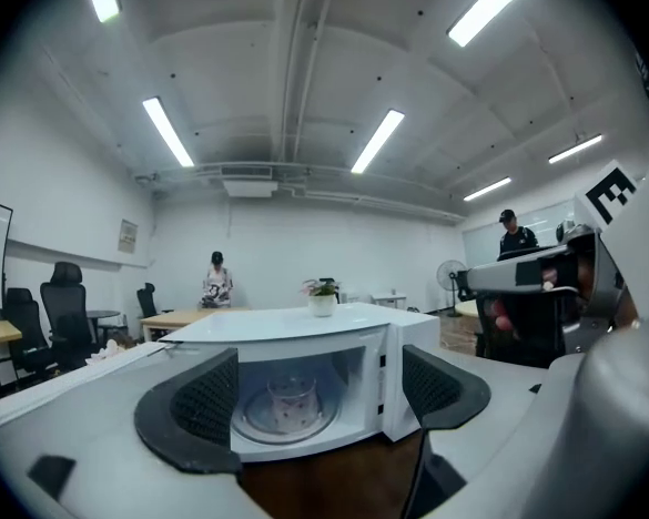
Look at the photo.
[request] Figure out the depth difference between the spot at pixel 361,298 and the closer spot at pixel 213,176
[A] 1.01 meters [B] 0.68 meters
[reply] A
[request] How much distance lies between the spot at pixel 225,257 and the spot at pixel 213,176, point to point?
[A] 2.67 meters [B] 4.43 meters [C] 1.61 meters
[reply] C
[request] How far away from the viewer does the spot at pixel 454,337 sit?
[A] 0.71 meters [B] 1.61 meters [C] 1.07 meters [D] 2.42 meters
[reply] D
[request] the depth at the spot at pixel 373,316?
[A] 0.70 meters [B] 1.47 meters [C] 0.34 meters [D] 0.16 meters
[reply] C
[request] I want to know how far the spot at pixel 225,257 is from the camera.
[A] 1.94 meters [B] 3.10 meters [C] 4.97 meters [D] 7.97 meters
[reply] B
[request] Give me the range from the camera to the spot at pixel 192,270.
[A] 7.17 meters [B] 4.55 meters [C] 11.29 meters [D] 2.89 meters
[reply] D
